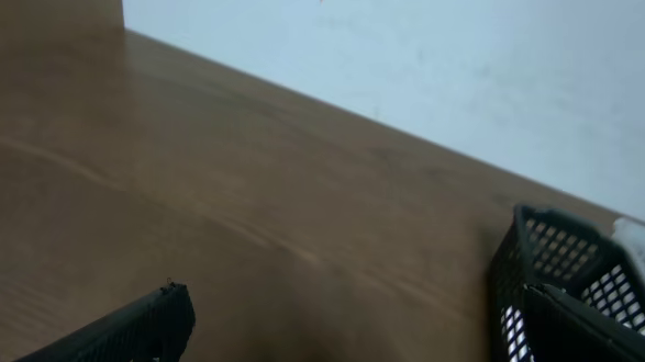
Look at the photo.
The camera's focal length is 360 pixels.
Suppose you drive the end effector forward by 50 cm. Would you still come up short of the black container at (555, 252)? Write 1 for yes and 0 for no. 0
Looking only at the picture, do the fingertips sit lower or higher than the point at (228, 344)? higher
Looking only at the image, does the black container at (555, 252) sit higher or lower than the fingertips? higher
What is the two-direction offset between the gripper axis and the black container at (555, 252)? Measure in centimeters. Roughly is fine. right by 23; down by 18
